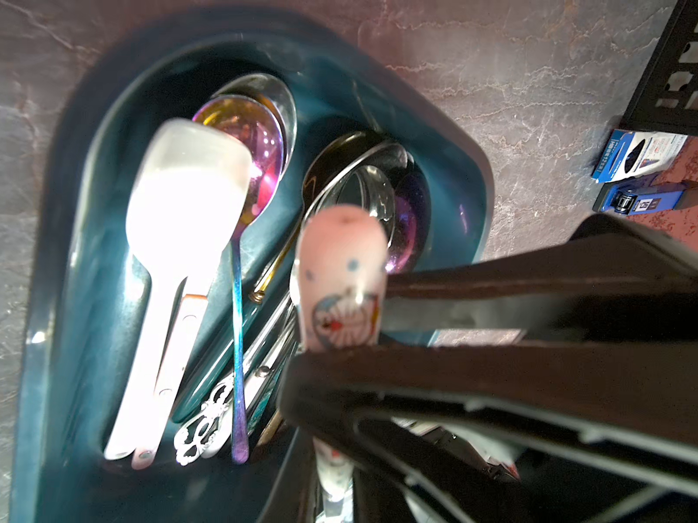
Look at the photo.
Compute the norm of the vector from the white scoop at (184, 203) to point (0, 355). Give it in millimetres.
104
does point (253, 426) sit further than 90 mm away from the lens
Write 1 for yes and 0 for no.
1
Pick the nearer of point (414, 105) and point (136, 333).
point (414, 105)
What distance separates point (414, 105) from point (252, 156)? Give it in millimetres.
62
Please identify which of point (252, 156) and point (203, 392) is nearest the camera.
point (252, 156)
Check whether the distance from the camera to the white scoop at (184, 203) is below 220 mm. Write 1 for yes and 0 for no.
1
